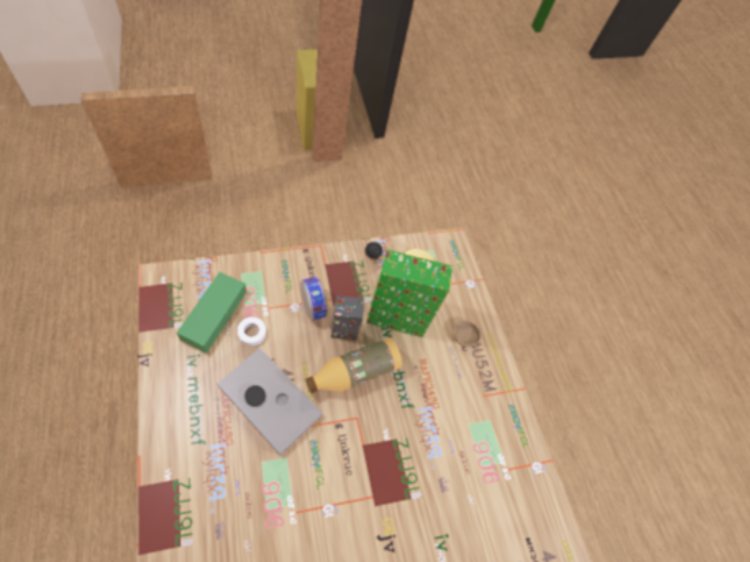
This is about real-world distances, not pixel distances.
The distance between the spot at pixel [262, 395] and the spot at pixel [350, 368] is 17 cm.
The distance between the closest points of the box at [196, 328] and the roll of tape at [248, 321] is 3 cm.
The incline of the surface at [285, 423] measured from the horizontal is 0 deg.
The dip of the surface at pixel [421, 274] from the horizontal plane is 0 deg.
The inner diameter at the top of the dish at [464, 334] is 5 cm.
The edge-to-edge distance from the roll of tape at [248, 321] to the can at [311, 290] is 9 cm.
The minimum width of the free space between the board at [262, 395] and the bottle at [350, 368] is 1 cm.
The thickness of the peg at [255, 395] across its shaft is 4 cm.
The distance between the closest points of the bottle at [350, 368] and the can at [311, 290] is 9 cm.
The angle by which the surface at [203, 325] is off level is 0 deg.
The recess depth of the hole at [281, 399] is 1 cm.
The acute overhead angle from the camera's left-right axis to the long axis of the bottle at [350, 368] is 25 deg.
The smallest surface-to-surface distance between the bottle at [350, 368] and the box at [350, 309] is 3 cm.
